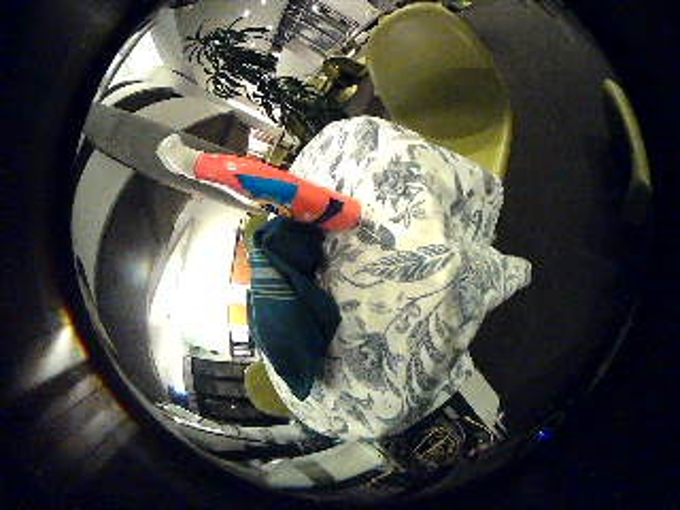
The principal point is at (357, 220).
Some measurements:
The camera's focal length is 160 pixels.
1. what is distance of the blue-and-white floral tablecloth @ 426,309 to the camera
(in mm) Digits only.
126
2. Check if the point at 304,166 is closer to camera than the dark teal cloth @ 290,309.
No.
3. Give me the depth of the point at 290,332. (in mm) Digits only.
159
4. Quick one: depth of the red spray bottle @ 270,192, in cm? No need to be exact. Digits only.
15
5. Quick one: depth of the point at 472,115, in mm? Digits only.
388
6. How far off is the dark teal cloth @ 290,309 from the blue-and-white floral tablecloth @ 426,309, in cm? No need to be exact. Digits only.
16
